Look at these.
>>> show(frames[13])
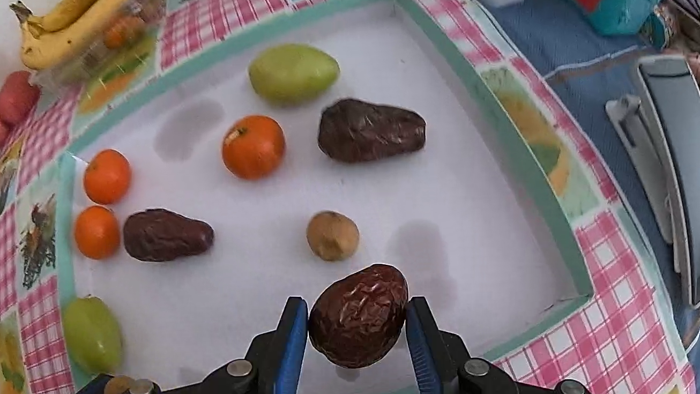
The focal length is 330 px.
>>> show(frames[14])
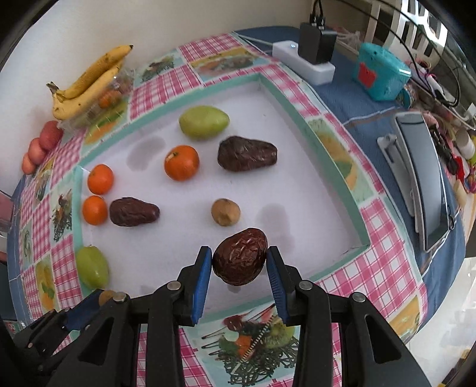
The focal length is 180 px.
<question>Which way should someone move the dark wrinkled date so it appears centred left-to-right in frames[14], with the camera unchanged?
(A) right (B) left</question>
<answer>(A)</answer>
